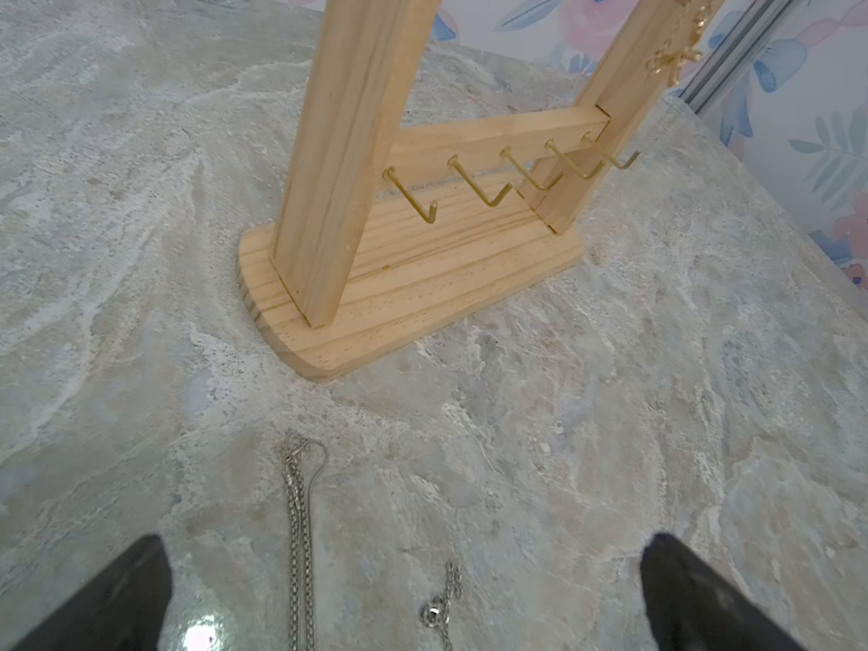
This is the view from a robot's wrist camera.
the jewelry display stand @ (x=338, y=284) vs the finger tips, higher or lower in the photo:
higher
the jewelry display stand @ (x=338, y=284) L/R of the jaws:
left
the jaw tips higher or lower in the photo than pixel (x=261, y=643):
higher
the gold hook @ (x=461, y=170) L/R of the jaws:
right
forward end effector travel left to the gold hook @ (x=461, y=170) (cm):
18
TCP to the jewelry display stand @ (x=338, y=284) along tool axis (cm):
13
